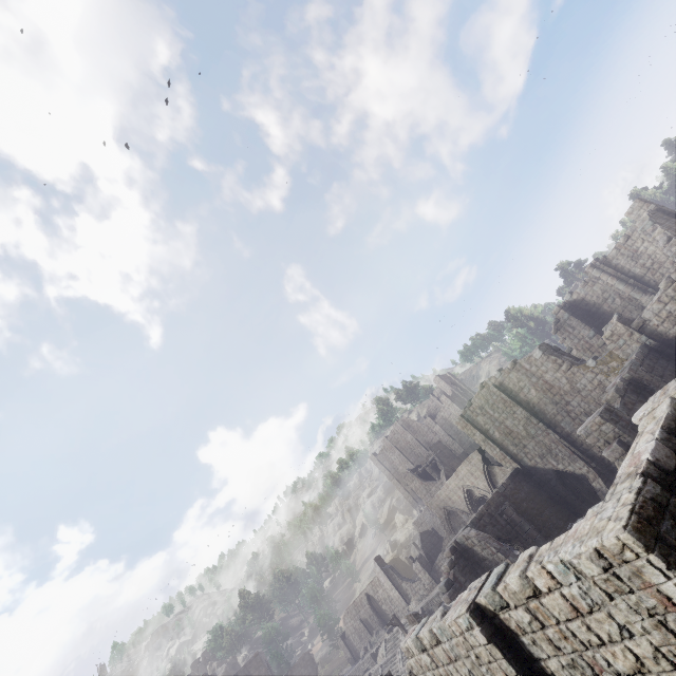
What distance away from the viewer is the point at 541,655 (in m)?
6.91

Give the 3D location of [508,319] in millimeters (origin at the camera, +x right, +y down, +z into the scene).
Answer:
(34129, -3698, 67625)

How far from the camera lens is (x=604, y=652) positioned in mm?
5773

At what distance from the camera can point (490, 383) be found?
93.5 ft

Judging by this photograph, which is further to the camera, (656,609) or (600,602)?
(600,602)

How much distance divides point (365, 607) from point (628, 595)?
164ft

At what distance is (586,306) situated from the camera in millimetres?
29641

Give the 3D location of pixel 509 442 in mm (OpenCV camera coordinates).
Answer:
(14687, 8903, 28922)

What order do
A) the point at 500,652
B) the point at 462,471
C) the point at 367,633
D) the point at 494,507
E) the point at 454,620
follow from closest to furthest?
the point at 500,652 < the point at 454,620 < the point at 494,507 < the point at 462,471 < the point at 367,633

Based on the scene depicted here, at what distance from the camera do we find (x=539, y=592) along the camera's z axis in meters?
6.38

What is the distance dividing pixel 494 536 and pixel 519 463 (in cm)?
735

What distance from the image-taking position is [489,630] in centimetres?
757

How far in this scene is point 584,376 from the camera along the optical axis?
22953 mm

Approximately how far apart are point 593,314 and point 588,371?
980cm

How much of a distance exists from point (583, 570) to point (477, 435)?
90.7 ft

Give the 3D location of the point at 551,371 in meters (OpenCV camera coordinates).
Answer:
(15.47, 2.41, 24.45)

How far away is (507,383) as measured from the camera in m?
27.3

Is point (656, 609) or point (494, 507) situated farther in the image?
point (494, 507)

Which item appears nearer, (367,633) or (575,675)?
(575,675)

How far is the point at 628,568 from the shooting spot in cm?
466

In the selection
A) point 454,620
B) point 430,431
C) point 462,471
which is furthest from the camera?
point 430,431

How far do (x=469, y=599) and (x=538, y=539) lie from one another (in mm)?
20591

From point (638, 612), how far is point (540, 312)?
66218mm
